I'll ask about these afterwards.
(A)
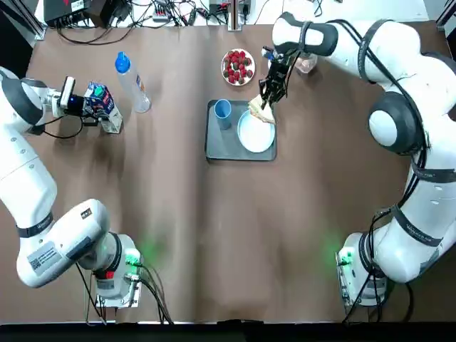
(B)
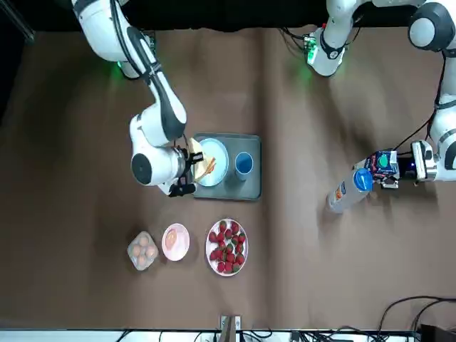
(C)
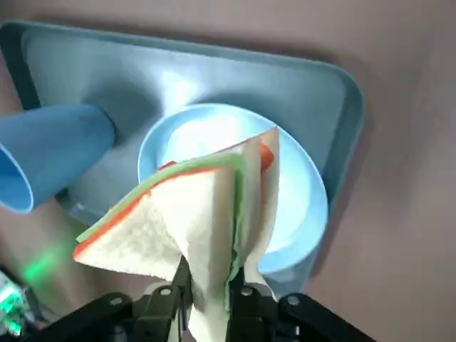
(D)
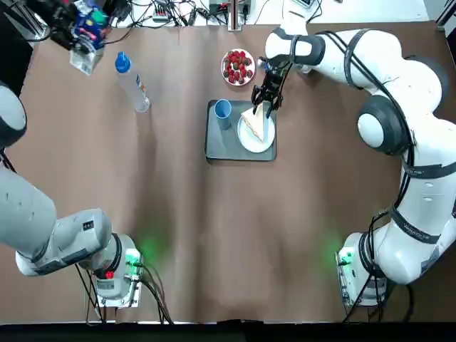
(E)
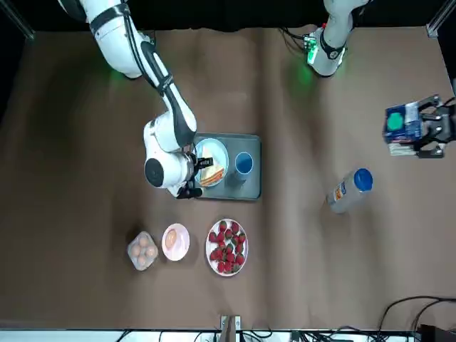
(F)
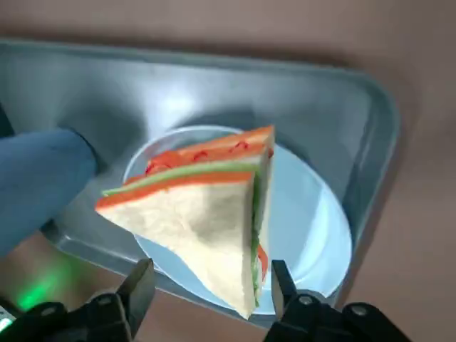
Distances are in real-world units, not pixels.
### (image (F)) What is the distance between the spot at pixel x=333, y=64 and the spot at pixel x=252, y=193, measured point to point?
About 0.087 m

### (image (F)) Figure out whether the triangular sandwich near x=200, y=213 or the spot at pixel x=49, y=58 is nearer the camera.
The triangular sandwich near x=200, y=213

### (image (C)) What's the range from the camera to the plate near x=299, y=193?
About 0.238 m

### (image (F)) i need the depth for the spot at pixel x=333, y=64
About 0.154 m

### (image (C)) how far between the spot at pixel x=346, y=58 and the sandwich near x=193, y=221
About 0.154 m

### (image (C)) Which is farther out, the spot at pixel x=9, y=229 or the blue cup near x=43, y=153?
The spot at pixel x=9, y=229

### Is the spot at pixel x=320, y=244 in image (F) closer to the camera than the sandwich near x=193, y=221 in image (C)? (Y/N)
N

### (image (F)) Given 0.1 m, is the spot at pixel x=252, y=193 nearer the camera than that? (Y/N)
N

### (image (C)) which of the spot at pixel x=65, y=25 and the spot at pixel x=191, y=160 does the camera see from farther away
The spot at pixel x=65, y=25

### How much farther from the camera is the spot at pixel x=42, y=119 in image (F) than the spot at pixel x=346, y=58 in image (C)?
0.065 m

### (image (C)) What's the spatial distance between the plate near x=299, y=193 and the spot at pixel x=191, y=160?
About 0.133 m

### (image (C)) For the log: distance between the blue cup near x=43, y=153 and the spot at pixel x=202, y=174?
About 0.163 m

